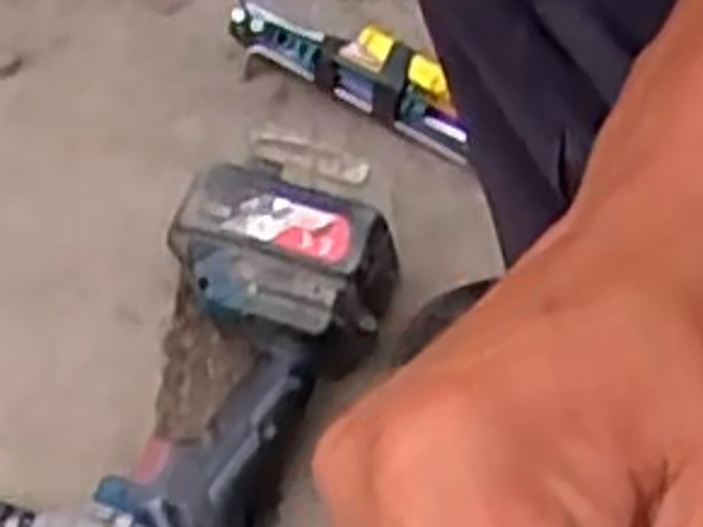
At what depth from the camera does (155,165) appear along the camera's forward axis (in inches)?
33.28

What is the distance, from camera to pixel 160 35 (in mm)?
878

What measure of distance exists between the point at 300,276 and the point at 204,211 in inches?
2.56

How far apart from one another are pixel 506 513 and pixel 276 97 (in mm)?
678

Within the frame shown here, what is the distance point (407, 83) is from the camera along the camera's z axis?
0.808 metres

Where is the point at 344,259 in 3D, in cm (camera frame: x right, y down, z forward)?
(-0.4, -0.2, 74.9)

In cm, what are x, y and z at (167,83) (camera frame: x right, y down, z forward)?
(-10.8, -10.6, 86.0)

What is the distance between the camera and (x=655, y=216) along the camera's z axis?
0.244 meters

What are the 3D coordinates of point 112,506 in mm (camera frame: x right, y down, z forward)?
(-119, 120, 726)

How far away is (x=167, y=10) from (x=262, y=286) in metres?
0.230

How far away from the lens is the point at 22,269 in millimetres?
821

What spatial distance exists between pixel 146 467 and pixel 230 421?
0.049m

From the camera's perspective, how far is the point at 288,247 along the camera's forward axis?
0.751 metres

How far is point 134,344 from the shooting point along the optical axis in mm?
812

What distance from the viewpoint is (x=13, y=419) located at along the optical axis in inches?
31.23

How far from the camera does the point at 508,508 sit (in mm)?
209
